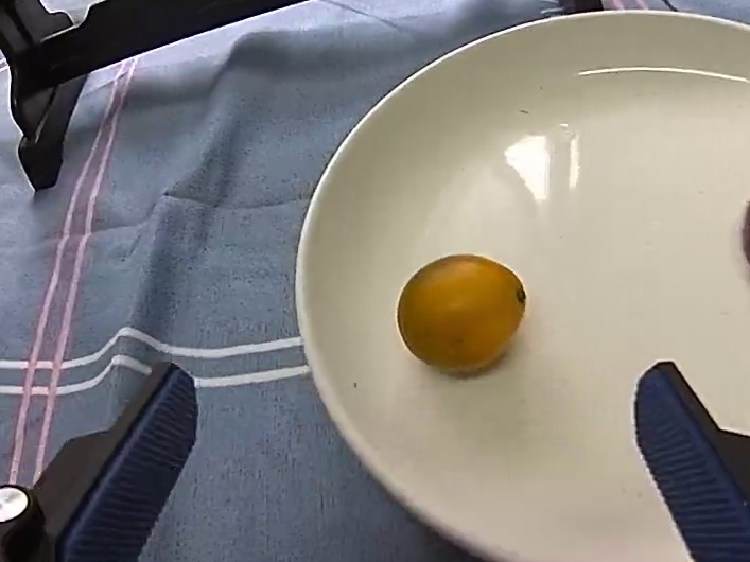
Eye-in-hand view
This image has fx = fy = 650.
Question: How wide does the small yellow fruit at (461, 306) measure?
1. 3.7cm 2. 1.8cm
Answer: 1.

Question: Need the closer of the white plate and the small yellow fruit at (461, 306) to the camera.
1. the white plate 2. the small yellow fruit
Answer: 2.

